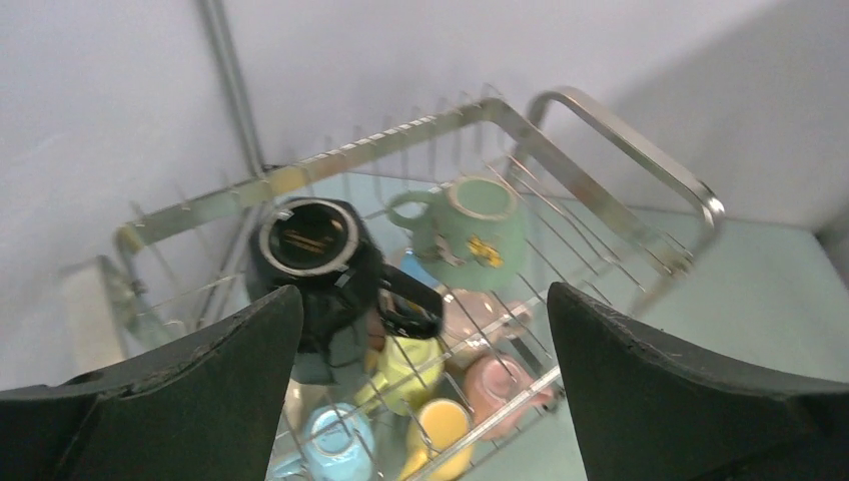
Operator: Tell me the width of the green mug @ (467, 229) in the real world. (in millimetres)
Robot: 87mm
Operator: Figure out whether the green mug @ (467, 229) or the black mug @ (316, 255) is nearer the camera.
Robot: I'd say the black mug.
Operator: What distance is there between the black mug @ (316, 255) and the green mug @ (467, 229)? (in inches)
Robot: Somewhere around 4.9in.
